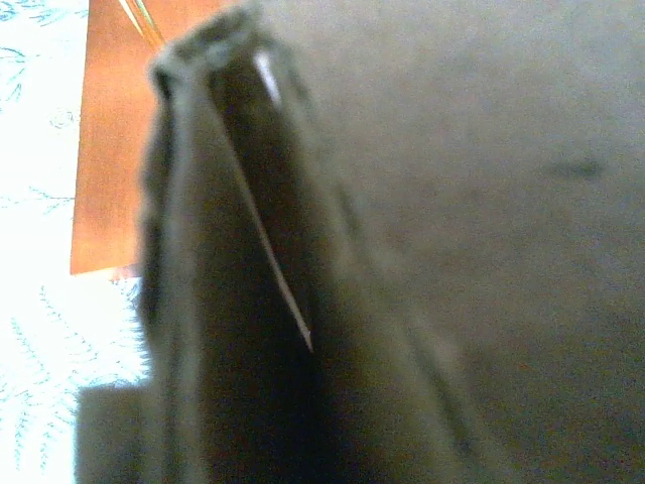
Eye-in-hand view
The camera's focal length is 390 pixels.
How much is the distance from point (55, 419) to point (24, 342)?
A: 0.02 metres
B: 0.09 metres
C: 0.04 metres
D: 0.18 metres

C: 0.04 metres

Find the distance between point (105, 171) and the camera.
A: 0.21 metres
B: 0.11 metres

A: 0.21 metres

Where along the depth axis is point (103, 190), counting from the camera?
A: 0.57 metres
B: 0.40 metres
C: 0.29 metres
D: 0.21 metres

D: 0.21 metres

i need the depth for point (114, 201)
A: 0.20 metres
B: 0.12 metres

A: 0.20 metres

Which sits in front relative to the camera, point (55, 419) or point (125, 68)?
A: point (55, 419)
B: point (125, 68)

A: point (55, 419)

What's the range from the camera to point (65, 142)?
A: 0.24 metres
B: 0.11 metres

A: 0.24 metres

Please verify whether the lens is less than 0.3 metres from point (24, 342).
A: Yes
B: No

A: Yes

